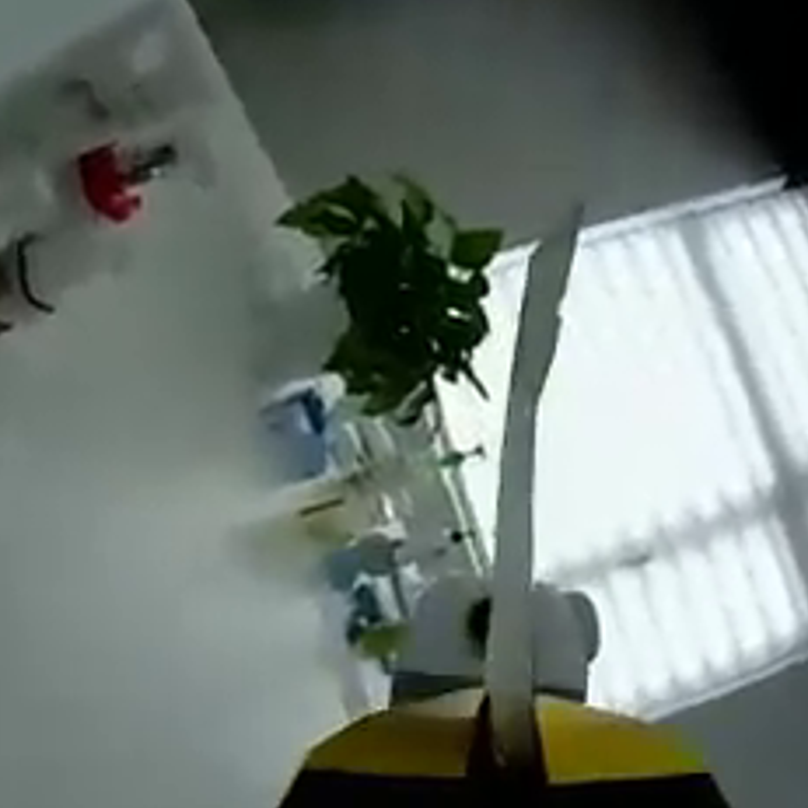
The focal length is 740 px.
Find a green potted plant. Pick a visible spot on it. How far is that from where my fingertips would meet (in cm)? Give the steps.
Where the fingertips would meet: pixel (483, 643), depth ≈ 12.4 cm
Green potted plant: pixel (407, 267), depth ≈ 104.0 cm
Forward = object depth − fingertip depth = 104.0 − 12.4 = 91.6 cm
Right of the fingertips ≈ -12.6 cm
Down from the fingertips ≈ -17.9 cm
Straight-line distance = √(forward² + right² + down²) = √(91.6² + (-12.6)² + (-17.9)²) = 94.2 cm
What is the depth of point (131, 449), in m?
0.49
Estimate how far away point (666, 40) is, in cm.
286.5
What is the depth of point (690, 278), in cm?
265.4
